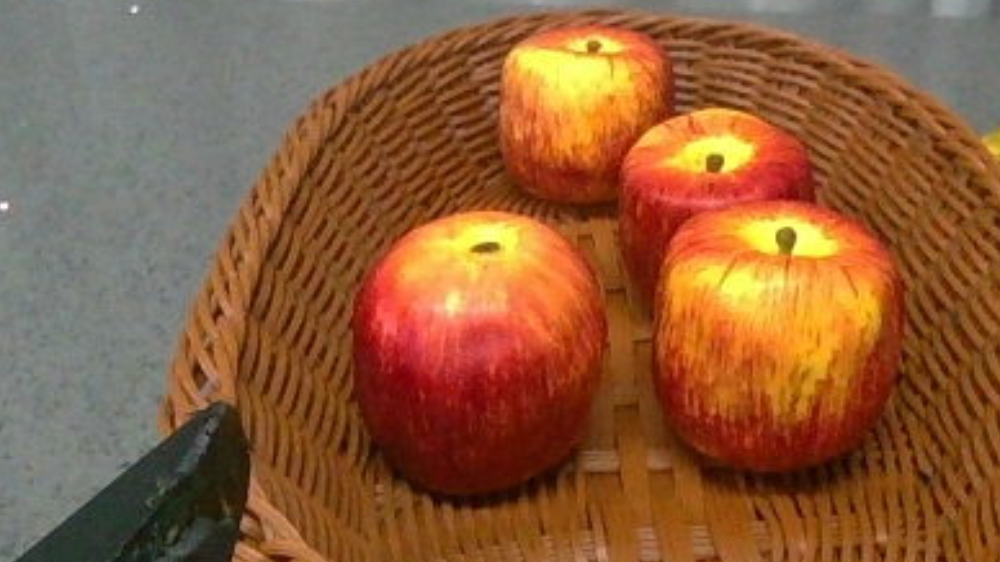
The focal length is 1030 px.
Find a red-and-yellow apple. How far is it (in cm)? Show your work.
Pixel: (480, 331)
Edges: (480, 212), (480, 491)
Size in pixels = 491 - 212 = 279 px
True size: about 7.4 cm
Distance = focal length * true size / size in pixels = 1030 * 7.4 / 279 = 27.3 cm
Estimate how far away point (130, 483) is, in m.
0.084
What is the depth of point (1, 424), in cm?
32.3
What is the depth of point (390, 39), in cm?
62.5
